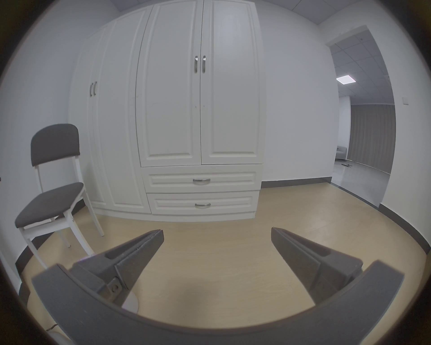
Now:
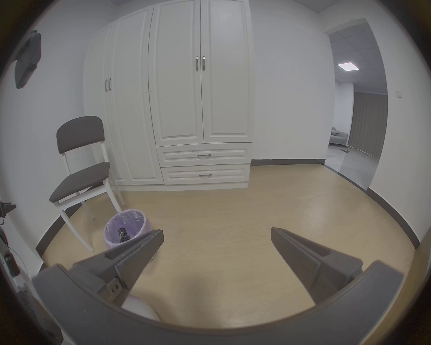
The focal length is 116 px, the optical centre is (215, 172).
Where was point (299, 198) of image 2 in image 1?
[315, 227]
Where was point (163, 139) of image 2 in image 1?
[149, 157]
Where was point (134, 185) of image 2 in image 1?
[116, 211]
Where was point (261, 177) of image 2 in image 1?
[268, 202]
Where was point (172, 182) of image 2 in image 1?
[160, 211]
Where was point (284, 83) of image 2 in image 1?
[290, 96]
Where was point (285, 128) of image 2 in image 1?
[292, 145]
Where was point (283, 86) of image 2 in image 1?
[289, 100]
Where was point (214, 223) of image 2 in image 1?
[215, 272]
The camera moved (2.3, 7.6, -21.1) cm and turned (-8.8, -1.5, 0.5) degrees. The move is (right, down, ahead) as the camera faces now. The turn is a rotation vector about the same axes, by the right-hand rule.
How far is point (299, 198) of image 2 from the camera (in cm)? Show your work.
In image 1: (315, 227)
Lens distortion: too large to triangulate
Estimated depth ≈ 92.7 cm
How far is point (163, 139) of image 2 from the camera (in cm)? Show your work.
In image 1: (149, 157)
Lens distortion: too large to triangulate
Estimated depth ≈ 86.9 cm
